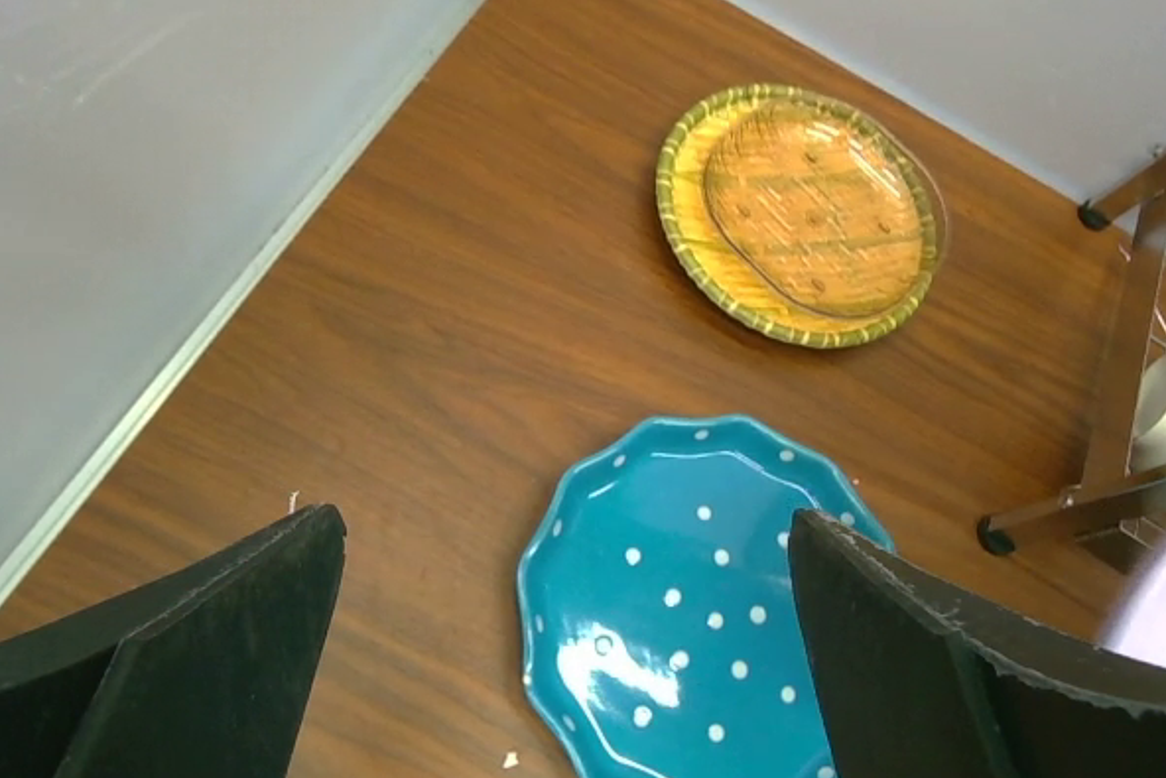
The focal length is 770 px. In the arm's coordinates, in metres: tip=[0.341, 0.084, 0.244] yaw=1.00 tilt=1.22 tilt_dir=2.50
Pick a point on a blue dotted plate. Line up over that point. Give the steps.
Blue dotted plate: at (666, 668)
Going straight down, the gripper lands at: (486, 630)
Error right in the picture ≈ 0.085 m
Error up in the picture ≈ -0.017 m
Picture right, in the arm's axes = (cos(yaw), sin(yaw)) = (cos(1.00), sin(1.00)) = (0.540, 0.841)
Picture up, in the arm's axes = (-sin(yaw), cos(yaw)) = (-0.841, 0.540)
Move = error right × picture right + error up × picture up = 0.085 × (0.540, 0.841) + (-0.017) × (-0.841, 0.540) = (0.060, 0.062) m
Goal = tip + move = (0.341, 0.084) + (0.060, 0.062) = (0.401, 0.146) m
Length of the move = √(0.060² + 0.062²) = 0.086 m
Already lined up (within 0.02 m)? 0.086 ≥ 0.02, so no
